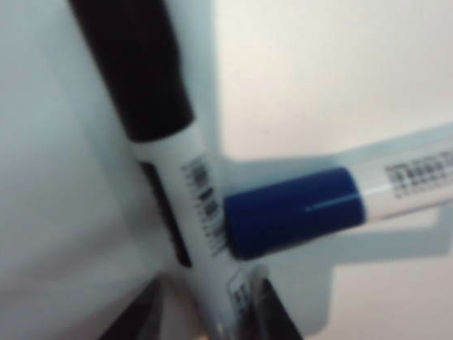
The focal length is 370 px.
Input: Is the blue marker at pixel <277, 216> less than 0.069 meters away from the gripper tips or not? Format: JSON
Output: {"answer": true}
